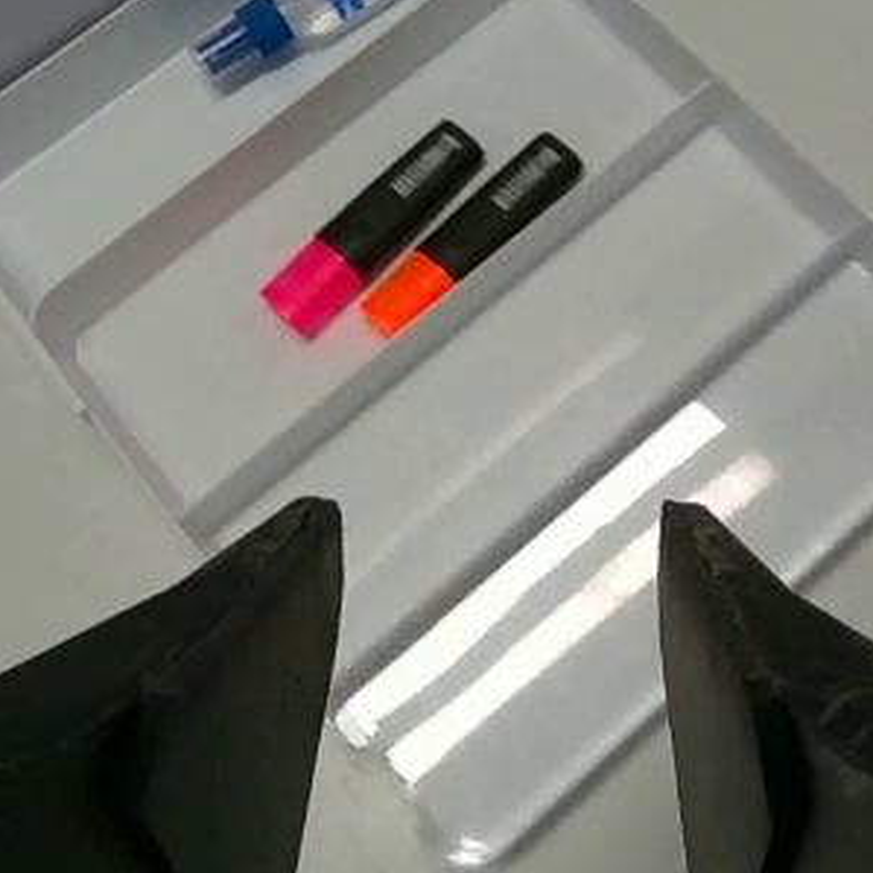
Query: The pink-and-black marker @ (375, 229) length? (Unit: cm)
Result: 10.5
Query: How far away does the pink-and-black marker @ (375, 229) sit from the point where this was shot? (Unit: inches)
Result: 17.8
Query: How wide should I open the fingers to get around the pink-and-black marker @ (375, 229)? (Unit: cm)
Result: 2.8
